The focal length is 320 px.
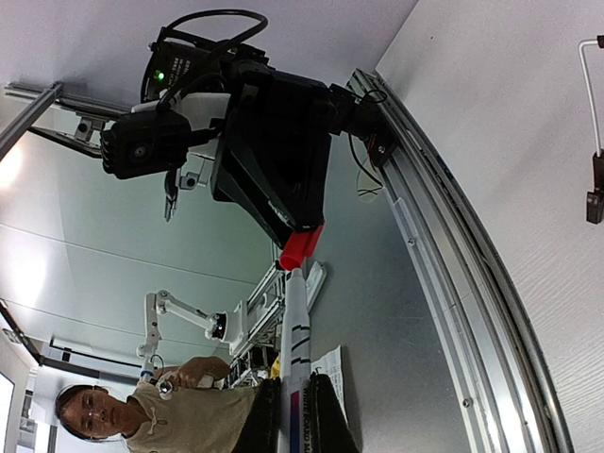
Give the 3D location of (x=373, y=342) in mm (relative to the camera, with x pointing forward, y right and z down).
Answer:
(493, 126, 191)

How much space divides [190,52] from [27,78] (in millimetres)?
755

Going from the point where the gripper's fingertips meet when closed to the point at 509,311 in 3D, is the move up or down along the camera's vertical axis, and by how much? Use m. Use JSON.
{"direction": "down", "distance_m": 0.046}

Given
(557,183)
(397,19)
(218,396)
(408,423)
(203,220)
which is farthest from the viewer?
(203,220)

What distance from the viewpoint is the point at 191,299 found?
2015 millimetres

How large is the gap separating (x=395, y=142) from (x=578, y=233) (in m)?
0.367

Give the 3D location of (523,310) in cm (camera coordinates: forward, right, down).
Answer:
(28.5, 24.7, 9.4)

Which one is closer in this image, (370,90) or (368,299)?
(368,299)

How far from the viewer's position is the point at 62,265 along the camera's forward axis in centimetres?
167.8

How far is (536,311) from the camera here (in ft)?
0.881

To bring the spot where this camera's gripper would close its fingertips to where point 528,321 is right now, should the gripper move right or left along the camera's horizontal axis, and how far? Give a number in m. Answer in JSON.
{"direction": "right", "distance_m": 0.249}

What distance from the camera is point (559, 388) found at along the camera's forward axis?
0.708 ft

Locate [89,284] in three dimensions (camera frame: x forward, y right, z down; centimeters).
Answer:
(184.8, -137.8, 40.2)

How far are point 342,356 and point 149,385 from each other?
1.917 feet

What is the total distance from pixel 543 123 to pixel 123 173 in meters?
0.427

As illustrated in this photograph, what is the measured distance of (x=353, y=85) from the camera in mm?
720

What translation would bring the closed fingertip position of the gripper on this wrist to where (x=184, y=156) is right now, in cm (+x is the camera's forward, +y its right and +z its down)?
(10.4, -7.0, -9.6)

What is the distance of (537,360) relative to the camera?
25.0cm

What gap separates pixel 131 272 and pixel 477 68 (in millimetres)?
1921

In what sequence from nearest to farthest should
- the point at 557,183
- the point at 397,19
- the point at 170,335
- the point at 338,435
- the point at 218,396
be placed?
the point at 338,435
the point at 557,183
the point at 397,19
the point at 218,396
the point at 170,335

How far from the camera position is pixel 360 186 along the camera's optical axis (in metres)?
0.640

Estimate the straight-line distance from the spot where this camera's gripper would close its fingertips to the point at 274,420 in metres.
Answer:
0.023

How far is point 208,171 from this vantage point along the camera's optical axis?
2.920 feet

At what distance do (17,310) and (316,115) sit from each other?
3.285m

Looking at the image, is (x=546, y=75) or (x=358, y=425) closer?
(x=546, y=75)

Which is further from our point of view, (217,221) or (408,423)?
(217,221)

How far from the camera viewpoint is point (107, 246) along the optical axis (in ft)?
5.156
